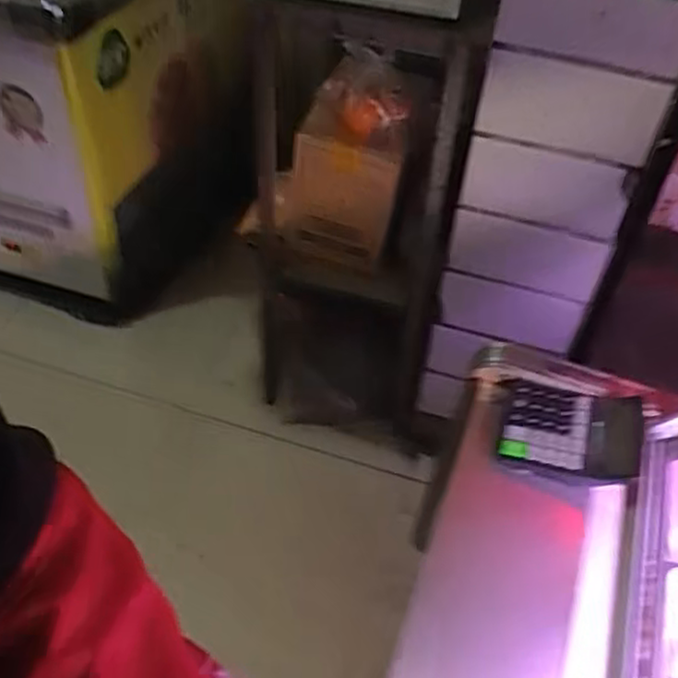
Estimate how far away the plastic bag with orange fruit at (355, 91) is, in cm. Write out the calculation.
Edges: (299, 125), (428, 125)
Real size ≈ 23.5 cm
Size in the image = 428 - 299 = 129 px
Focal length ≈ 730 px
Depth = focal length * real size / size in the image = 730 * 23.5 / 129 = 133.0 cm
